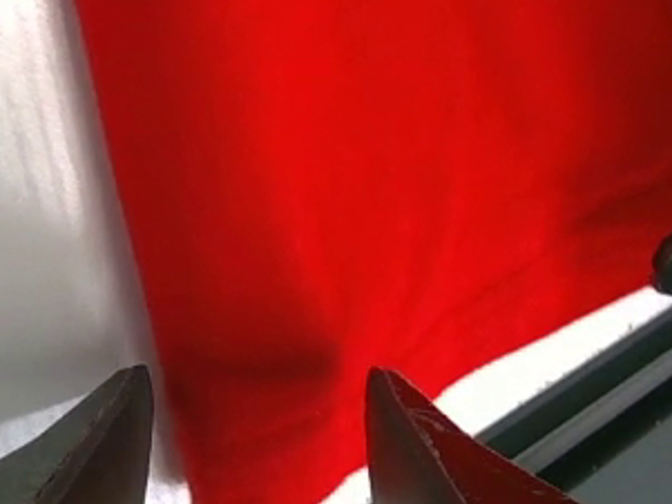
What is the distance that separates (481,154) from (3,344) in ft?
0.331

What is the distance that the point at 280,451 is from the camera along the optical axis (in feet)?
0.503

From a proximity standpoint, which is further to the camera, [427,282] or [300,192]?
[427,282]

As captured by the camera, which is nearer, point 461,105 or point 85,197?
point 85,197

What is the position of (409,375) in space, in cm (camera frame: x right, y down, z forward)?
(1.5, 2.5, 18.1)

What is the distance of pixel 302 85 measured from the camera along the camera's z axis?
147 mm

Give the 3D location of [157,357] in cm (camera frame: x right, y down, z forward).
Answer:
(-3.2, 1.9, 15.5)

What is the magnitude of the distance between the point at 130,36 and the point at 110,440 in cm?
5.9

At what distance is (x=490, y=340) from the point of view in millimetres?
195

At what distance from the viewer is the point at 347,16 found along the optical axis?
0.153 meters

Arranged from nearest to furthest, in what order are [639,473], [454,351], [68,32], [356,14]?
[68,32]
[356,14]
[454,351]
[639,473]

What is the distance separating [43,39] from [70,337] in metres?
0.048

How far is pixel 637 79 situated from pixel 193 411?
0.125 metres

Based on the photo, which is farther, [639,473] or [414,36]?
[639,473]

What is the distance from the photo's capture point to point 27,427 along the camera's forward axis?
14.1cm

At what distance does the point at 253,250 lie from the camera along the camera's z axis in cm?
14.2

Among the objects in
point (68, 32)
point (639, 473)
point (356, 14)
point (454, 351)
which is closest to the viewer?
point (68, 32)

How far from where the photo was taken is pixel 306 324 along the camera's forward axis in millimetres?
150

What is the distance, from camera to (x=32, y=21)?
0.125m

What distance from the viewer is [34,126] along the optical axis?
5.08 inches

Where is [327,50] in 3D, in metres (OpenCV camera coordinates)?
(-0.002, -0.034, 0.150)

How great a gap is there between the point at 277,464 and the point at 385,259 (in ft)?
0.140
